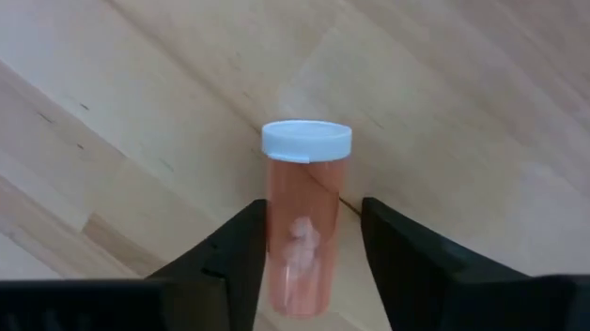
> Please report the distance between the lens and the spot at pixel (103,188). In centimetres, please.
10.8 centimetres.
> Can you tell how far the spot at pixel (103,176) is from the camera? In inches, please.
4.2 inches.
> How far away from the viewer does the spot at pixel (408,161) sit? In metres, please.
0.093 metres.
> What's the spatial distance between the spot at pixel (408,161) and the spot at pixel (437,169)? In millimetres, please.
9 millimetres.
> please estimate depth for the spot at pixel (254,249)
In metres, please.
0.080 metres.
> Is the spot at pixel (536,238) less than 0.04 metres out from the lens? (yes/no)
No.
